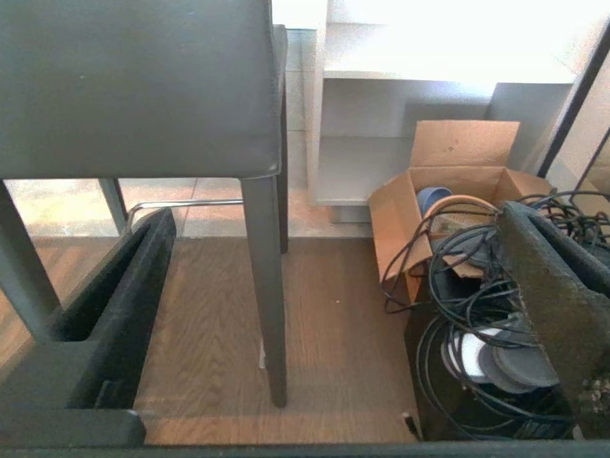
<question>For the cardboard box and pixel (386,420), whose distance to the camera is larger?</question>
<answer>cardboard box</answer>
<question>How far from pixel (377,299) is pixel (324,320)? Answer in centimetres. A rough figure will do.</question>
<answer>14</answer>
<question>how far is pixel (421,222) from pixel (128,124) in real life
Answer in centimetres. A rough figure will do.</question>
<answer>61</answer>
